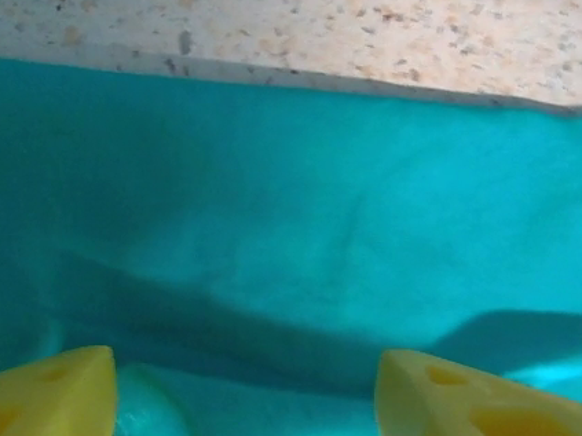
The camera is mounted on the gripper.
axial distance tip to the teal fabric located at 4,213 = 25 mm.
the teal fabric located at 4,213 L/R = Left.
